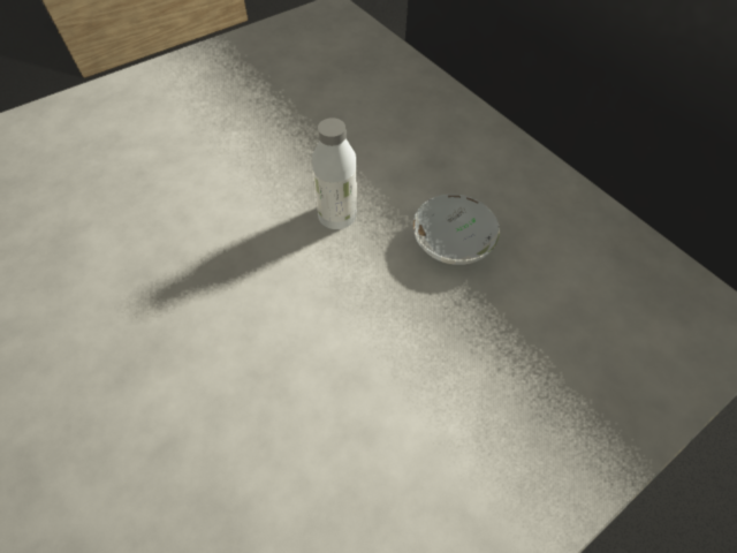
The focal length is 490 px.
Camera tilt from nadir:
33°
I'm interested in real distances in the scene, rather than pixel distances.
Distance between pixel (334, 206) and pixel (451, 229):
6.1in
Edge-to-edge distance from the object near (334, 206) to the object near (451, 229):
3.0in
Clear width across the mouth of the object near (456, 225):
4.0in
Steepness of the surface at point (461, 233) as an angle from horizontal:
0°
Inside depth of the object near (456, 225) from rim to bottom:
1.0in
